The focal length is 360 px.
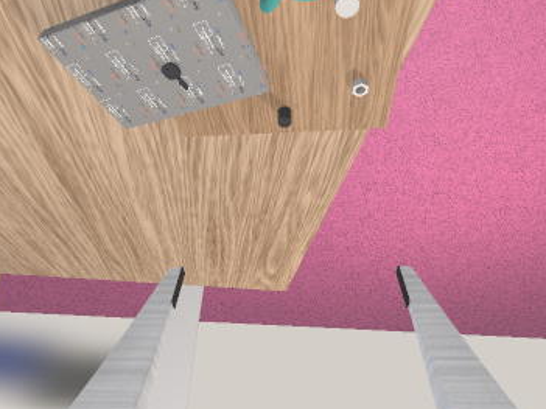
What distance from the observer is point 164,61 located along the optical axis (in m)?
0.409

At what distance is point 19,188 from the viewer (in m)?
0.683

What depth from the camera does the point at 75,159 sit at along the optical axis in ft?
1.977

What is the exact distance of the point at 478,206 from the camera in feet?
6.968

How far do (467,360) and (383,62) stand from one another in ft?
1.272

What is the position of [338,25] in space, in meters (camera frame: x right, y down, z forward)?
(0.072, -0.198, 0.383)

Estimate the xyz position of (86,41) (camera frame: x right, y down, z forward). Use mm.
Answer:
(-203, -179, 390)

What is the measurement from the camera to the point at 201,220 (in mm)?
767

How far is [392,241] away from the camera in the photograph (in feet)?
8.377

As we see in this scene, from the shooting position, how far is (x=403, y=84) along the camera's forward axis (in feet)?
4.526

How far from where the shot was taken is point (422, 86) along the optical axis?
54.45 inches

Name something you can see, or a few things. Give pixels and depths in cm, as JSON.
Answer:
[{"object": "book", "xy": [157, 38], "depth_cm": 38.4}, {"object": "cap", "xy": [346, 2], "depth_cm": 34.4}, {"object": "key", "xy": [173, 73], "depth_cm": 41.9}, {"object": "nut", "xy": [360, 84], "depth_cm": 43.8}]
